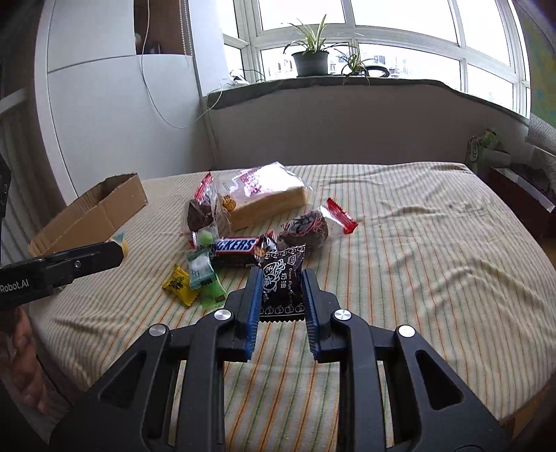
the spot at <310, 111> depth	68.2 centimetres
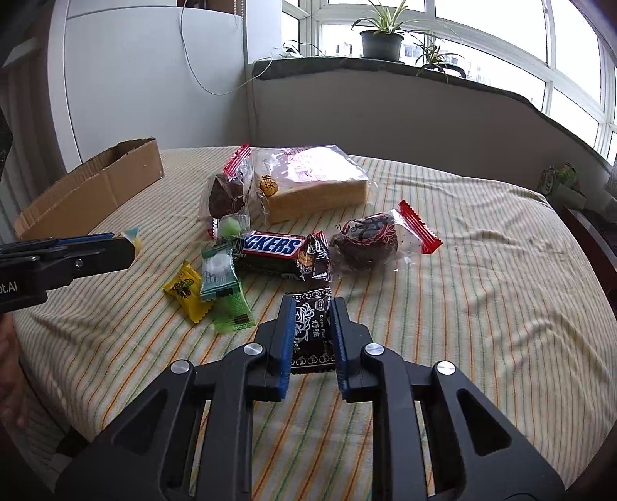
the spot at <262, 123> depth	75.8 centimetres
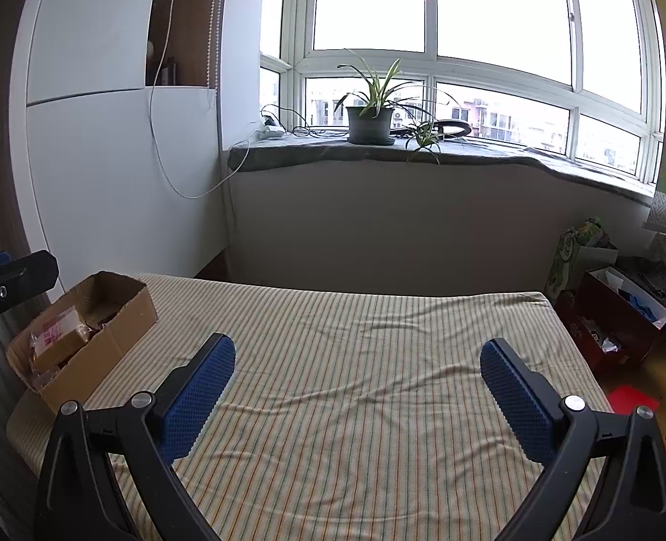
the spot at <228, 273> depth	102.5 centimetres
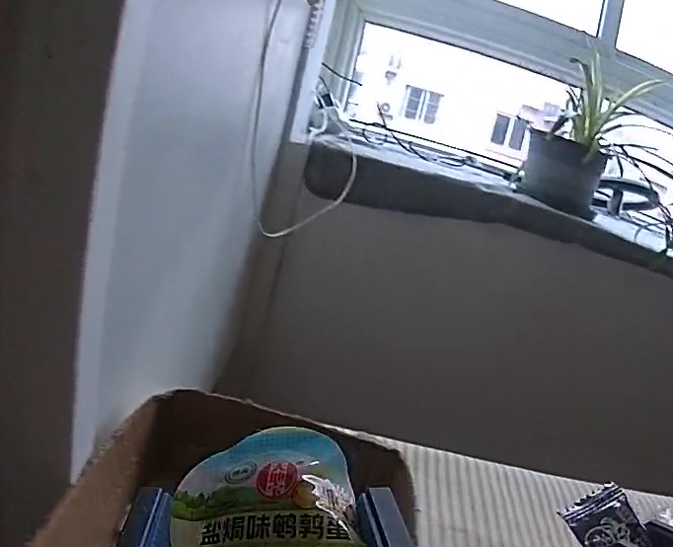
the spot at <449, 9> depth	149.2 centimetres
